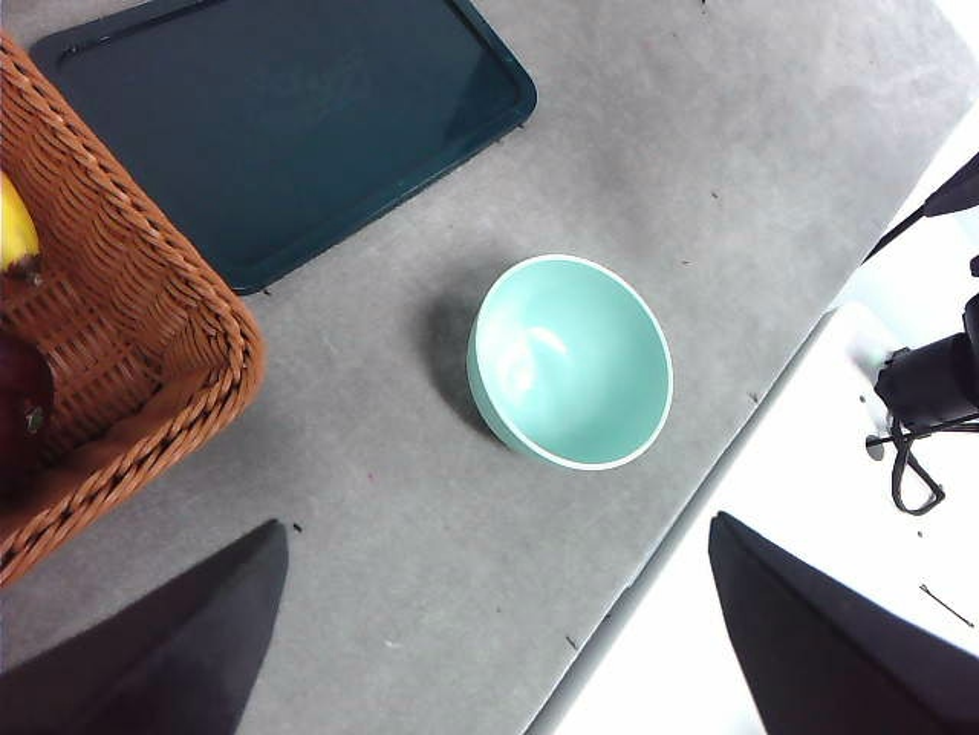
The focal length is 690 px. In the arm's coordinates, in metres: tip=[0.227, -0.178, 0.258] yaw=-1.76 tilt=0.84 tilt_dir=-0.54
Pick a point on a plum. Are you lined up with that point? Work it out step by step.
Plum: pixel (17, 403)
Spot straight below the gripper: (323, 622)
Error right in the image ≈ -0.129 m
Error up in the image ≈ 0.073 m
Image right, in the arm's axes = (cos(yaw), sin(yaw)) = (cos(-1.76), sin(-1.76)) = (-0.188, -0.982)
Image up, in the arm's axes = (-sin(yaw), cos(yaw)) = (0.982, -0.188)
Move = error right × image right + error up × image up = -0.129 × (-0.188, -0.982) + 0.073 × (0.982, -0.188) = (0.096, 0.113) m
New position = tip + move = (0.227, -0.178) + (0.096, 0.113) = (0.323, -0.065) m
Length of the move = √(0.096² + 0.113²) = 0.148 m
Lined up (within 0.02 m)? 0.148 ≥ 0.02, so no
